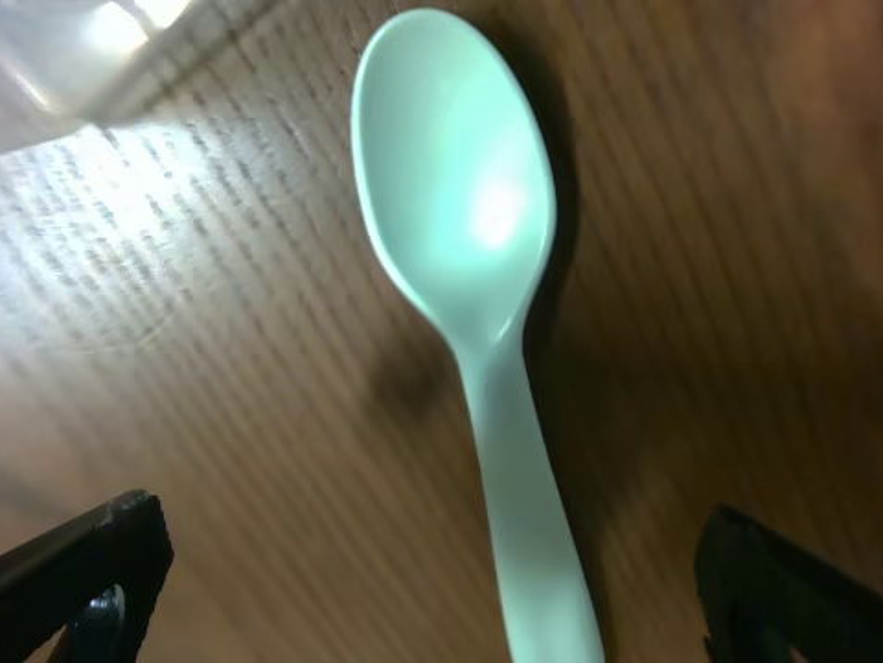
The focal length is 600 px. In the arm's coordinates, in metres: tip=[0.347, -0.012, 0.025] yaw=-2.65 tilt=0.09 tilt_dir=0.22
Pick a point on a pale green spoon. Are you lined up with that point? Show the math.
Pale green spoon: pixel (473, 240)
Spot straight below the gripper: (438, 417)
Gap right in the image ≈ 0.006 m
Gap up in the image ≈ 0.042 m
Image right, in the arm's axes = (cos(yaw), sin(yaw)) = (cos(-2.65), sin(-2.65)) = (-0.882, -0.472)
Image up, in the arm's axes = (-sin(yaw), cos(yaw)) = (0.472, -0.882)
Move = gap right * image right + gap up * image up = 0.006 * (-0.882, -0.472) + 0.042 * (0.472, -0.882) = (0.015, -0.040) m
Target = tip + move = (0.347, -0.012) + (0.015, -0.040) = (0.362, -0.052) m
Distance to move = sqrt(0.015^2 + (-0.040)^2) = 0.043 m
Lined up (within 0.02 m)? 0.043 >= 0.02, so no
